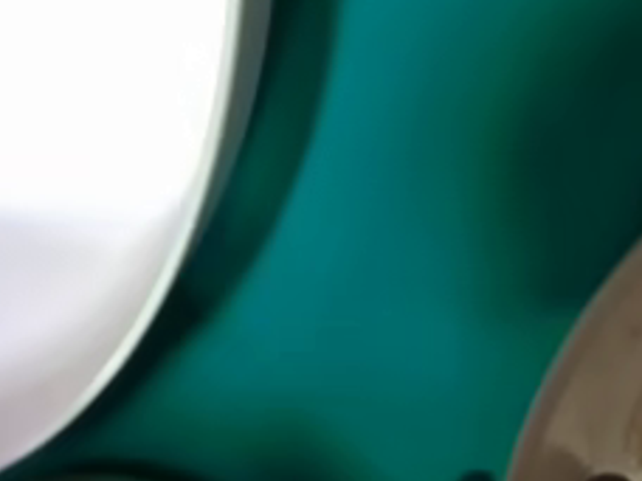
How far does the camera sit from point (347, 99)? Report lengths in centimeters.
11.9
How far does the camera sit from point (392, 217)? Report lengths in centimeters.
12.0
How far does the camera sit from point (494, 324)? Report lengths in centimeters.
11.8
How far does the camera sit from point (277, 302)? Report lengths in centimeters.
13.4
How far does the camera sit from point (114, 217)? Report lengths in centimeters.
13.8
